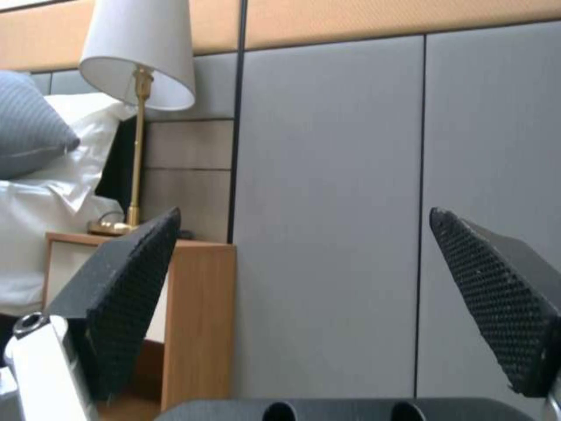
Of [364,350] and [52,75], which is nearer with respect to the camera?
[364,350]

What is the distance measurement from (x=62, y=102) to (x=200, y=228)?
52.1cm

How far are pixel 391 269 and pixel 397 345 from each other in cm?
15.1

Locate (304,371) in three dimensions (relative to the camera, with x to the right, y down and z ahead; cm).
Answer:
(7.1, 35.0, 82.5)

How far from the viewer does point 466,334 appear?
0.695m

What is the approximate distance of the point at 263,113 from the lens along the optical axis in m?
0.877

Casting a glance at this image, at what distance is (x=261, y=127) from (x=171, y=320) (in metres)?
0.491

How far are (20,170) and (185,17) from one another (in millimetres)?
528

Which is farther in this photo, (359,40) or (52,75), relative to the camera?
(52,75)

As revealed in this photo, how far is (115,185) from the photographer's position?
96.4 cm

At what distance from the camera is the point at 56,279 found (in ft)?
2.272

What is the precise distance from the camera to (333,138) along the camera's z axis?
2.646ft

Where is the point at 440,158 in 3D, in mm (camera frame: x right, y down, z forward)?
(408, -102, 717)

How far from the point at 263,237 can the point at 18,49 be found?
1.283 metres

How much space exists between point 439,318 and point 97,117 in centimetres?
108.6

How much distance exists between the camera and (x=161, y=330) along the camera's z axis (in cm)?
60.0

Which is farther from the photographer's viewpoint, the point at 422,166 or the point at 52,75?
the point at 52,75

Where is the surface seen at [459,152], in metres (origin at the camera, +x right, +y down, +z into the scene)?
(0.449, -0.110, 0.703)

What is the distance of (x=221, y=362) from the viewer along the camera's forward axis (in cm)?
84.6

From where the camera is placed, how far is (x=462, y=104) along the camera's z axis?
0.701 metres

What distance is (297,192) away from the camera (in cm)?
83.9
